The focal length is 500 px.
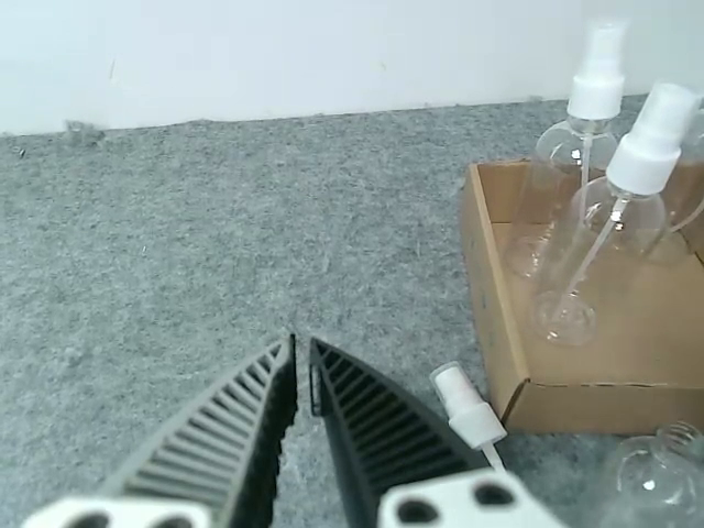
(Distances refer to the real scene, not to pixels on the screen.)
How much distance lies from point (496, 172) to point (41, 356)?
1.233ft

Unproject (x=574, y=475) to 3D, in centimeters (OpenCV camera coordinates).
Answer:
(12.8, 11.9, 28.5)

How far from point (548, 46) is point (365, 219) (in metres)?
0.29

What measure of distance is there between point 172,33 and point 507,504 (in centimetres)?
56.7

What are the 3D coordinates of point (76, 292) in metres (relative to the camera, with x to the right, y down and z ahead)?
(-0.225, 0.019, 0.408)

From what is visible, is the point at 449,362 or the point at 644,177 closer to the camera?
the point at 644,177

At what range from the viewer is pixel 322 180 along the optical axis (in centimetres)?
49.1

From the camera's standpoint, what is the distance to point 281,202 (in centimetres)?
47.5

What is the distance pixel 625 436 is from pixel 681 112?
184 mm

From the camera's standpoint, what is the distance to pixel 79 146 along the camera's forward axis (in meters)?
0.54

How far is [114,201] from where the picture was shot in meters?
0.48

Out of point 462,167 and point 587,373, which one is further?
point 462,167

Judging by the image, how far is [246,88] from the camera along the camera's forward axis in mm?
566

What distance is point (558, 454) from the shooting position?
0.29m

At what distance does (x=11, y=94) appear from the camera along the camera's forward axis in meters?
0.55

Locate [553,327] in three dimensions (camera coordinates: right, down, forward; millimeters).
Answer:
(142, 41, 350)

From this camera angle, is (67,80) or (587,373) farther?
(67,80)

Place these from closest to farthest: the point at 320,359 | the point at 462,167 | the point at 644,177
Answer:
1. the point at 320,359
2. the point at 644,177
3. the point at 462,167

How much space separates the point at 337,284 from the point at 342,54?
0.28 meters

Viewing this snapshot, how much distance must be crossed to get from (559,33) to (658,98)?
0.34m

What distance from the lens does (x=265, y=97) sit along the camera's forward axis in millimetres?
575

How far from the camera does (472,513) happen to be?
0.07 metres

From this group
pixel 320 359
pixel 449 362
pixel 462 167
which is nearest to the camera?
pixel 320 359
